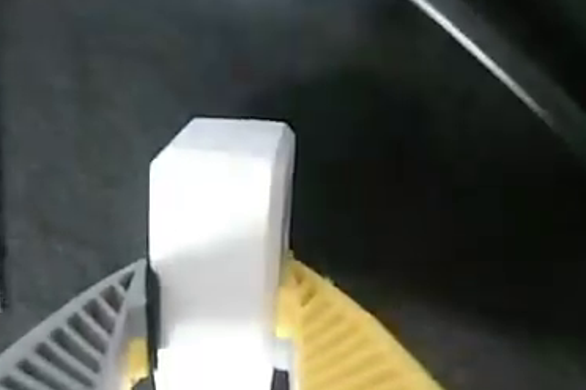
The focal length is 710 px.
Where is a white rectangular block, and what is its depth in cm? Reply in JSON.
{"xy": [221, 250], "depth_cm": 12.5}
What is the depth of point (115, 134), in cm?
19.3
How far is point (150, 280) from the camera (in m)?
0.131
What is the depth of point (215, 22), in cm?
16.4
